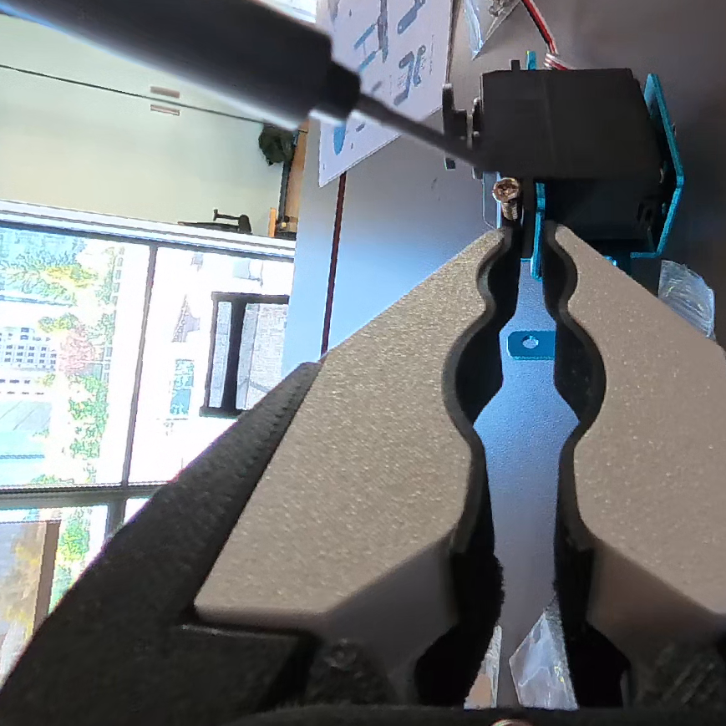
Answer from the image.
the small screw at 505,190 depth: 5 in
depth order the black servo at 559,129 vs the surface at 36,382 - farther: The surface at 36,382
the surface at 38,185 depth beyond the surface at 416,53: 128 in
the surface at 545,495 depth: 8 in
